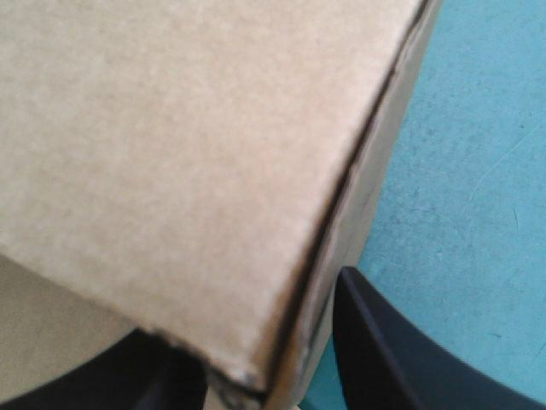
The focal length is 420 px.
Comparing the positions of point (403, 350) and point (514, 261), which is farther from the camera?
point (514, 261)

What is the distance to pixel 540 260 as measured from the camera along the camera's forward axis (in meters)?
0.231

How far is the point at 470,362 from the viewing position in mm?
223

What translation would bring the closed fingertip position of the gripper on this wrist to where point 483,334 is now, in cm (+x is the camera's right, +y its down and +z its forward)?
(11.1, 4.7, 10.3)

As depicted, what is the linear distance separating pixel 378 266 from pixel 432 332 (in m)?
0.044

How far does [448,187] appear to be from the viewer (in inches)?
9.87

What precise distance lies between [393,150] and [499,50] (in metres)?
0.094

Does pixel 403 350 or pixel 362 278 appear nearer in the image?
pixel 403 350

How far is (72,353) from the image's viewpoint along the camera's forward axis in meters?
0.258

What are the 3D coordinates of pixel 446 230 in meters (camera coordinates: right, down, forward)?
(0.100, 0.026, 0.244)

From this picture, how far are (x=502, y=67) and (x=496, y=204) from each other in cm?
8.9

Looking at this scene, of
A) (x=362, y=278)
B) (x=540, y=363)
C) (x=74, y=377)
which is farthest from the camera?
(x=540, y=363)

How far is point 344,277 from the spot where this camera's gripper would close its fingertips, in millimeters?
23

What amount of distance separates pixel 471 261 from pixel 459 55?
13.1 centimetres

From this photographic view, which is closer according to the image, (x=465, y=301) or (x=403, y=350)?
(x=403, y=350)

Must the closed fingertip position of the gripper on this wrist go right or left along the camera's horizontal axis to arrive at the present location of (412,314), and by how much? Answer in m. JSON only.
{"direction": "right", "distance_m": 0.076}

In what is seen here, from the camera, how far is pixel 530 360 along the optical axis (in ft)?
0.717

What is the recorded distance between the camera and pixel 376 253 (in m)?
0.246

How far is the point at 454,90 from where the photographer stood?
26.7 centimetres

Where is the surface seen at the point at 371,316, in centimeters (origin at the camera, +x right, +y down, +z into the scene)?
(2.1, 2.8, 9.1)

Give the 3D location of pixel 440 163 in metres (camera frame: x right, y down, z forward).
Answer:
(0.102, -0.013, 0.256)

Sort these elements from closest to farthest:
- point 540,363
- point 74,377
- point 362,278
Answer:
point 74,377 → point 362,278 → point 540,363

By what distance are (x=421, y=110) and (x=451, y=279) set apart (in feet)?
0.343

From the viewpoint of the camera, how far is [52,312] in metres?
0.267

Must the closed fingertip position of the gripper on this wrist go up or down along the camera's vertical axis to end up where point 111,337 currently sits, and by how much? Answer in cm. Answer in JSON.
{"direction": "down", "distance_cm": 6.0}

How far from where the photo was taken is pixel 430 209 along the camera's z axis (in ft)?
0.816

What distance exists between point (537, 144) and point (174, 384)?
0.830 ft
